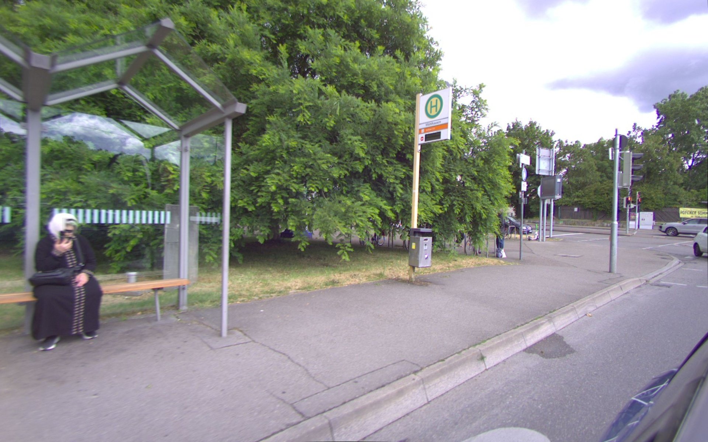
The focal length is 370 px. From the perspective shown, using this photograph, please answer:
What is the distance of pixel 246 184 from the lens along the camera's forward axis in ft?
26.6

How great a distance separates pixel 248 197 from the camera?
7.71 meters

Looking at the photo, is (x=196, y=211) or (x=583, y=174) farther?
(x=583, y=174)

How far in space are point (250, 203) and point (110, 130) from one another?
3.20m

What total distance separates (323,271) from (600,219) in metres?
47.0

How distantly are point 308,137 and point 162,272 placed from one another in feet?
13.0

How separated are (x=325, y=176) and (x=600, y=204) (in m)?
47.1

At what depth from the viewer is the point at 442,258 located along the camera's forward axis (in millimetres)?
10029

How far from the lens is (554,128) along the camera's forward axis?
55.8 meters

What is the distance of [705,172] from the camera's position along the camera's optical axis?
50.7 meters

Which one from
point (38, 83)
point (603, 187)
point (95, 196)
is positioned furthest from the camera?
point (603, 187)

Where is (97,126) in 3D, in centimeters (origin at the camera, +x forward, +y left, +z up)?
(741, 510, 176)

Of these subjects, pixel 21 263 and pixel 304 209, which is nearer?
pixel 304 209

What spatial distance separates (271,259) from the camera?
375 inches

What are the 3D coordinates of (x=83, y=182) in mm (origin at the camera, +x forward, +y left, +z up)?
(6469, 4694, 589)

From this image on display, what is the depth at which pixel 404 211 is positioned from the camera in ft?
28.6

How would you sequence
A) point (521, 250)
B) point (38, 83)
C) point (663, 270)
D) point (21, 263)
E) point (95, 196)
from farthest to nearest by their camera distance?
point (521, 250), point (663, 270), point (21, 263), point (95, 196), point (38, 83)

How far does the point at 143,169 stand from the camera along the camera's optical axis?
7.07 metres

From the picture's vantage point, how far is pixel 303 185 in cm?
779

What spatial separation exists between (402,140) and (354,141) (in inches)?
43.7

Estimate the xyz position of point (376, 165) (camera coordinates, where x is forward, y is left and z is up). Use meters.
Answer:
(8.16, -0.60, 1.11)

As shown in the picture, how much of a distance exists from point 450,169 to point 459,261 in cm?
260
